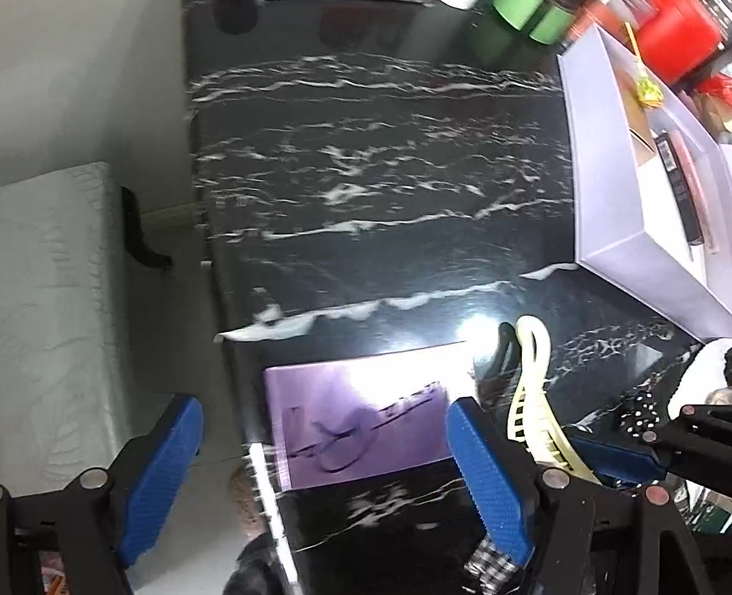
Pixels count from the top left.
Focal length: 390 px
| spatial distance the surface at (364, 188) to the surface at (390, 119) | 52 mm. |
| the surface at (306, 401) camera depth | 143 mm. |
| distance between the surface at (306, 401) and the surface at (294, 540) | 67 mm. |
| farthest of the surface at (254, 86) and the surface at (294, 540) | The surface at (254, 86). |
| the surface at (234, 68) distance to camera | 186 mm. |
| the surface at (364, 188) depth from viewpoint | 190 mm. |
| distance the surface at (254, 86) to the surface at (234, 68) | 20 mm. |
